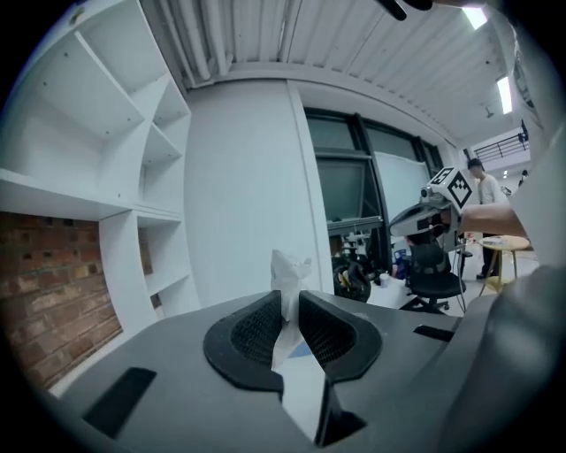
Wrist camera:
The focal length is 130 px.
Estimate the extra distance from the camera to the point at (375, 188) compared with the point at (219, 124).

Approximately 519 millimetres

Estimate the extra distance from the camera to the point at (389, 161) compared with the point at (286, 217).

Approximately 600 millimetres

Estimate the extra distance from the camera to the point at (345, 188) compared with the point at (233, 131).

Approximately 636 millimetres

